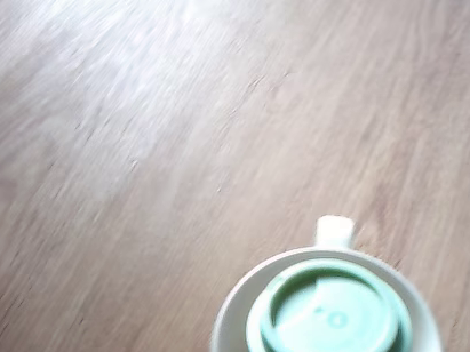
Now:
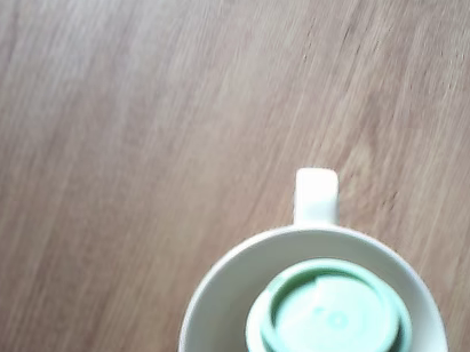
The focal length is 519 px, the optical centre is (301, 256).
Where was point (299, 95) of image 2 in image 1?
[320, 181]
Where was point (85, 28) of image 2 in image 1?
[152, 122]
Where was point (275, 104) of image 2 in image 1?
[299, 187]
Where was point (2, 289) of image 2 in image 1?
[49, 316]
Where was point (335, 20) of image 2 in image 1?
[352, 130]
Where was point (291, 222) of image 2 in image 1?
hidden
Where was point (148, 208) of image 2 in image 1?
[185, 259]
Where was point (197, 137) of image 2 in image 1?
[233, 207]
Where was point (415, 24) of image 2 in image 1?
[417, 137]
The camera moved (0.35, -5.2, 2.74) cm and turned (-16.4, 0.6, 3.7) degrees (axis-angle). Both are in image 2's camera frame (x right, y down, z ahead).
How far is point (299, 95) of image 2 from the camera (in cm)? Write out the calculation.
Match in image 1: (320, 181)
Lens distortion: small
Without the rotation = (320, 181) rotated by (16.4, -0.6, -3.7) degrees = (306, 17)
Shift in y = 17 - 95 = -78 px
Pixels from centre = 17 - 256 = -239 px
Depth = (focal length * move down - pixels from centre * move ahead) / shift = (519 * (-5.2) - (-239) * 2.74) / (-78) = (-2698.8 - (-654.86)) / (-78) = -2043.94 / (-78) = 26.2 cm
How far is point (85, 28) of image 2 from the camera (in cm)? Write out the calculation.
Match in image 1: (152, 122)
Lens distortion: small
Without the rotation = (152, 122) rotated by (16.4, -0.6, -3.7) degrees = (112, -43)
Shift in y = -43 - 28 = -71 px
Pixels from centre = -43 - 256 = -299 px
Depth = (focal length * move down - pixels from centre * move ahead) / shift = (519 * (-5.2) - (-299) * 2.74) / (-71) = (-2698.8 - (-819.26)) / (-71) = -1879.54 / (-71) = 26.5 cm
